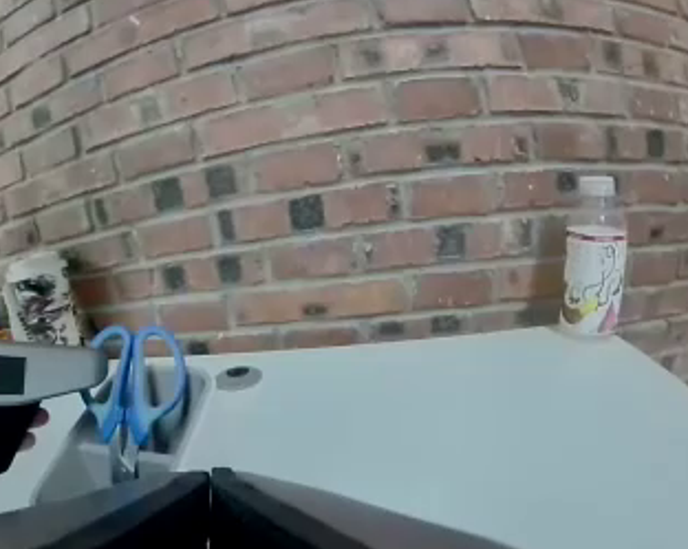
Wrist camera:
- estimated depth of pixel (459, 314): 0.47 m
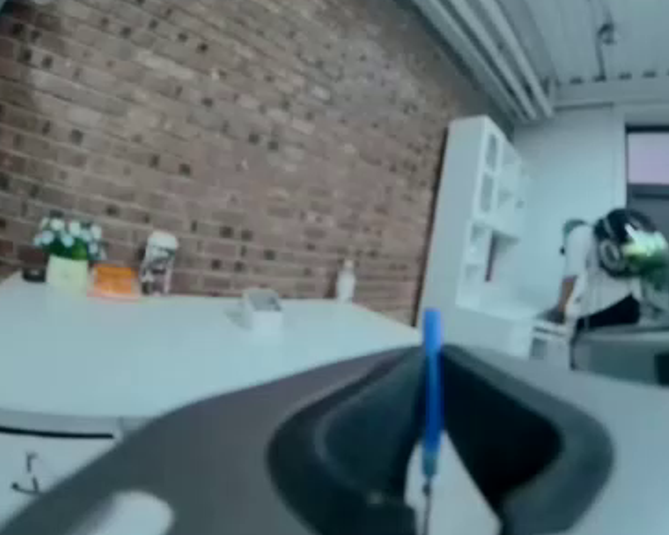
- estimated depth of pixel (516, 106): 1.82 m
